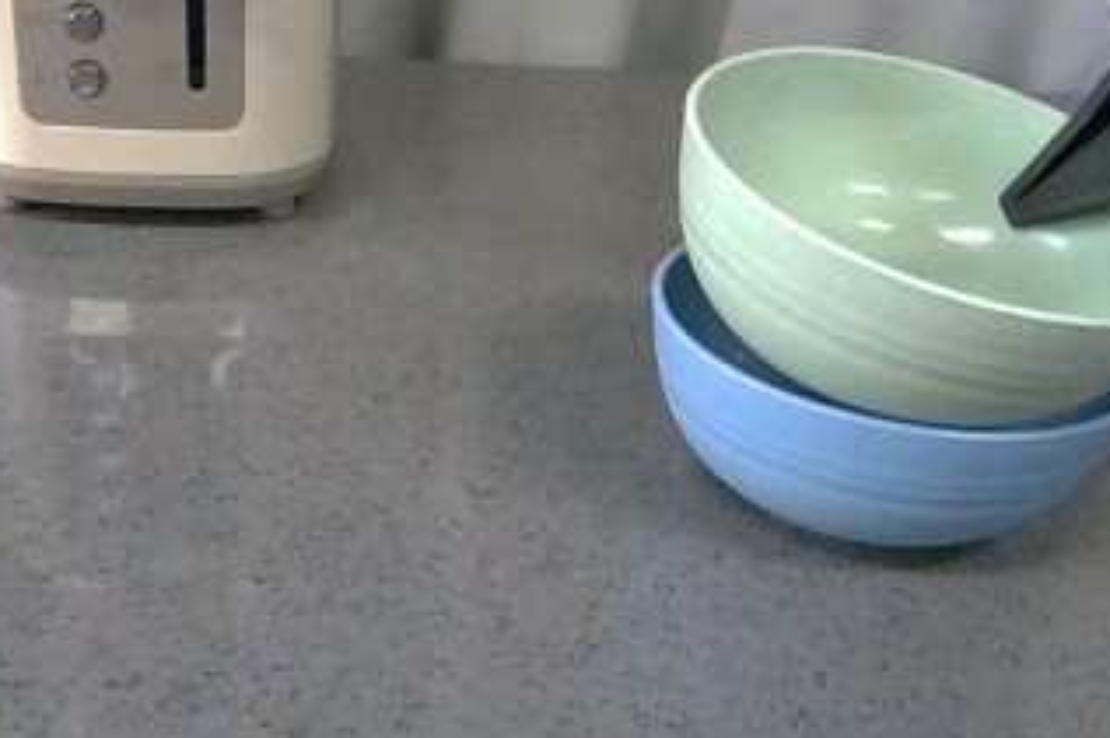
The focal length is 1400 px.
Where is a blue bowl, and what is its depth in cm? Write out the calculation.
Position in the image: (845, 473)
Endpoints: (661, 367), (1083, 481)
Span in pixels = √((1083 - 661)² + (481 - 367)²) = 437 px
True span ≈ 10.9 cm
Depth = focal length · true span / span in pixels = 1400 · 10.9 / 437 = 34.9 cm
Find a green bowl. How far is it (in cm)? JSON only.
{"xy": [845, 176], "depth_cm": 42.3}
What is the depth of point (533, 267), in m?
0.546
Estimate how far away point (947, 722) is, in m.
0.329
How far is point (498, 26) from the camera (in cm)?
78.2
